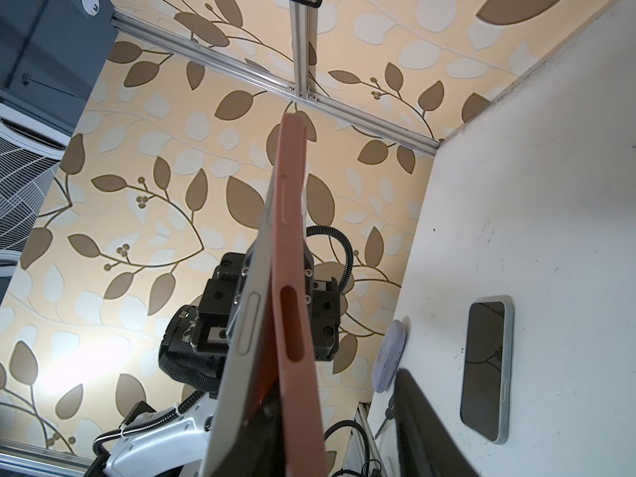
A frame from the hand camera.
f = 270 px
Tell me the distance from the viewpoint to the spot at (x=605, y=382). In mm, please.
196 mm

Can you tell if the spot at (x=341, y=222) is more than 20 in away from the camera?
yes

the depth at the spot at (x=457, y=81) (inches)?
21 in

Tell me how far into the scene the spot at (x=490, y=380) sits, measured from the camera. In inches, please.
12 in

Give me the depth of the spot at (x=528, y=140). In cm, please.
36 cm

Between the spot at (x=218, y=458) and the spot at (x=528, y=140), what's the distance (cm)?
48 cm

